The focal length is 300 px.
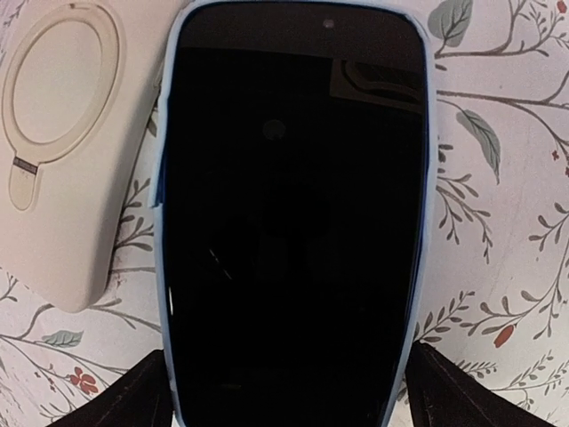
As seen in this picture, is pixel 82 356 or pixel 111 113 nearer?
pixel 111 113

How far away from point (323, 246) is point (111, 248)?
0.067 meters

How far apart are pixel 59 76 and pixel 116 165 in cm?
3.9

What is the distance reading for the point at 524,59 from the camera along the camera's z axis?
0.265 feet

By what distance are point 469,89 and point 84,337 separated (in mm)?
168

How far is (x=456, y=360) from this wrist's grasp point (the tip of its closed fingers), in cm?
6.4

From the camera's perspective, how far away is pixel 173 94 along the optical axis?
0.254ft

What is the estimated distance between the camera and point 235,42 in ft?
0.248

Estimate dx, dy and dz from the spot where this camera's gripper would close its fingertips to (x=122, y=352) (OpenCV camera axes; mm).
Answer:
(-64, 1, 2)

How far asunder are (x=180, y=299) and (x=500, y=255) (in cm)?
10.9

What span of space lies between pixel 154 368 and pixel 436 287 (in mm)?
94

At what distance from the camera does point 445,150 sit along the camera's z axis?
8.6 centimetres

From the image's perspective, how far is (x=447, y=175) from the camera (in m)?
0.087

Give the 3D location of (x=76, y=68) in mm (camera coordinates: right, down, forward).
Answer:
(-66, -45, 72)

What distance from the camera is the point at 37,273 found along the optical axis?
0.263ft

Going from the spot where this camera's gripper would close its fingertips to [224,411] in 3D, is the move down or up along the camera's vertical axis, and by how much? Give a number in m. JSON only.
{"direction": "down", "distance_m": 0.017}

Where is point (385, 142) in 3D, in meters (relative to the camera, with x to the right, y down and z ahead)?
(0.028, -0.019, 0.081)

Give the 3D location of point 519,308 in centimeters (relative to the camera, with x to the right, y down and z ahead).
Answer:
(9.3, 3.8, 9.2)

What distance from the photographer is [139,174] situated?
0.088 m

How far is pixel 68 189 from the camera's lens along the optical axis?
0.250ft

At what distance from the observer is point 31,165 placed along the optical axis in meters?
0.075

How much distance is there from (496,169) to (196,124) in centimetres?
9.7

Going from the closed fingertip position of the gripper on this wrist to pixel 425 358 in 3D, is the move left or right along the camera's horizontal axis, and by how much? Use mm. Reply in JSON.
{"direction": "right", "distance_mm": 41}
